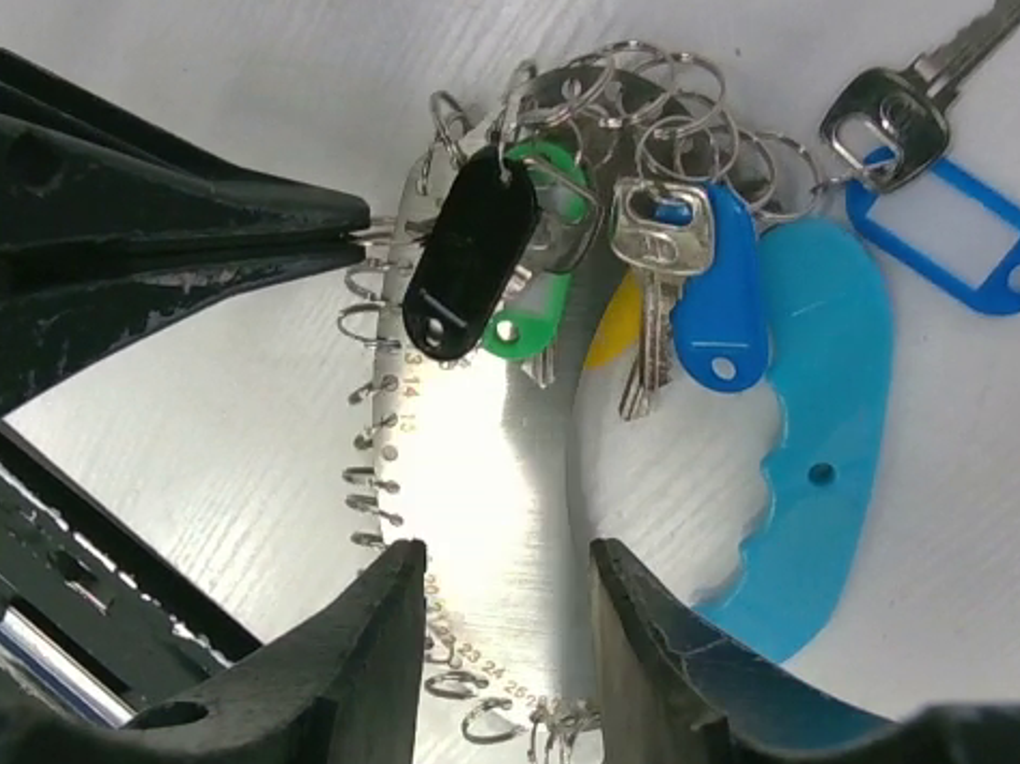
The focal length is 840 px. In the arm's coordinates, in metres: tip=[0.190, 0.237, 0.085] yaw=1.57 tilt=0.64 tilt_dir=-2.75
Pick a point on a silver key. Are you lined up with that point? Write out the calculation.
Silver key: at (898, 106)
Going straight down, the gripper lands at: (590, 440)
Error right in the picture ≈ 0.065 m
Error up in the picture ≈ 0.079 m
Picture right, in the arm's axes = (cos(yaw), sin(yaw)) = (cos(1.57), sin(1.57)) = (0.001, 1.000)
Picture up, in the arm's axes = (-sin(yaw), cos(yaw)) = (-1.000, 0.001)
Move = error right * picture right + error up * picture up = 0.065 * (0.001, 1.000) + 0.079 * (-1.000, 0.001) = (-0.079, 0.065) m
Target = tip + move = (0.190, 0.237) + (-0.079, 0.065) = (0.111, 0.302) m
Length of the move = sqrt((-0.079)^2 + 0.065^2) = 0.102 m
Lined up (within 0.02 m)? 0.102 >= 0.02, so no
